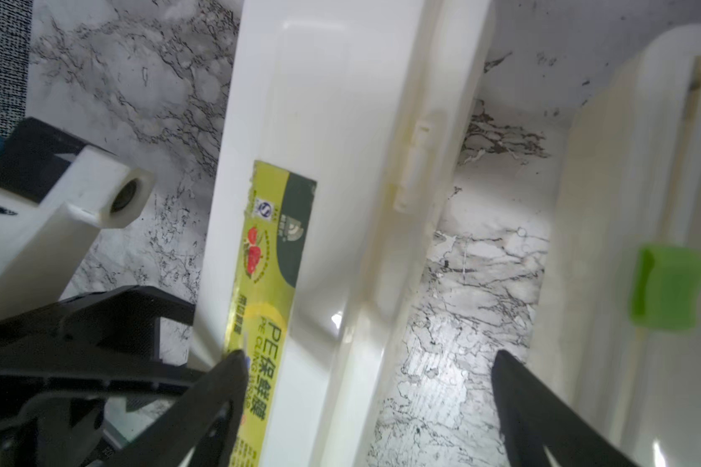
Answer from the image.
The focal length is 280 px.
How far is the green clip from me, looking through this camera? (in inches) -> Around 3 inches.
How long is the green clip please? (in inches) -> Around 1 inch.
